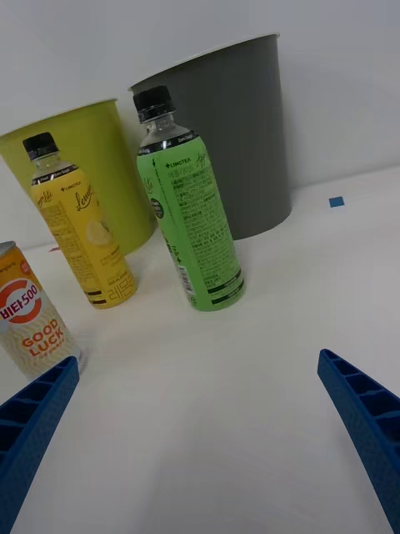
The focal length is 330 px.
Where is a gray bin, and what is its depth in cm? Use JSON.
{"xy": [237, 103], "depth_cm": 37.7}
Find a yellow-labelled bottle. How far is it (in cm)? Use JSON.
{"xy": [70, 206], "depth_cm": 34.7}
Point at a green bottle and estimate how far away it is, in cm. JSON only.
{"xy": [177, 173], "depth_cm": 26.7}
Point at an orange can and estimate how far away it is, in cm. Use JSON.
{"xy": [29, 329], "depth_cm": 26.7}
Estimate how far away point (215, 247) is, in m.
0.30
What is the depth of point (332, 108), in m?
0.52
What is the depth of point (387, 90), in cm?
49.7
